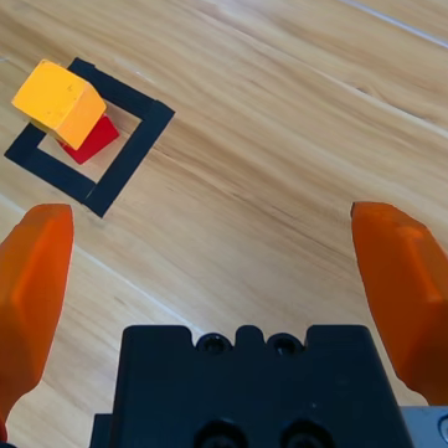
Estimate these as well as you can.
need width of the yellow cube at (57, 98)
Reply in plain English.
The physical width of the yellow cube at (57, 98) comes out to 5.3 centimeters.
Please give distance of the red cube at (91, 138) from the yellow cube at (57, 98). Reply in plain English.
A straight line from the red cube at (91, 138) to the yellow cube at (57, 98) would be 5.4 centimeters long.
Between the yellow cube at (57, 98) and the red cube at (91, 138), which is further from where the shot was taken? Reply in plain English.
Ranking the red cube at (91, 138) and the yellow cube at (57, 98) by depth, the farther comes out as the red cube.
